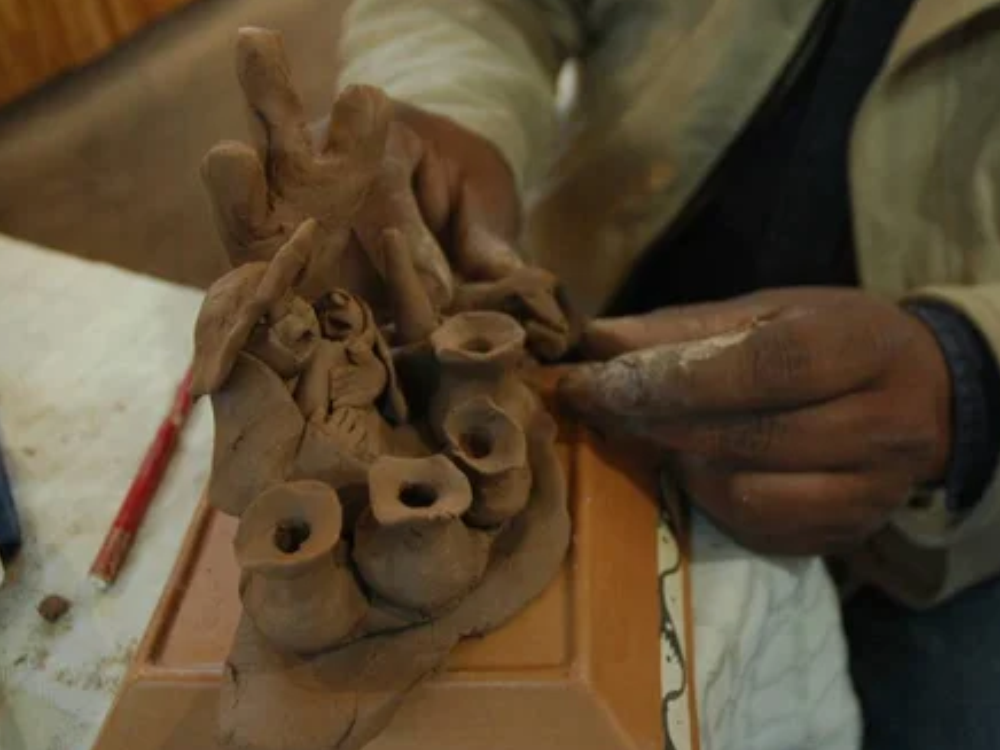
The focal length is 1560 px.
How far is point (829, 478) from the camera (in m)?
0.690
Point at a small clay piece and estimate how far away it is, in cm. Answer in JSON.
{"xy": [297, 567], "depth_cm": 53.7}
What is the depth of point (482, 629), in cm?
62.0
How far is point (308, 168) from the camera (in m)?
0.593
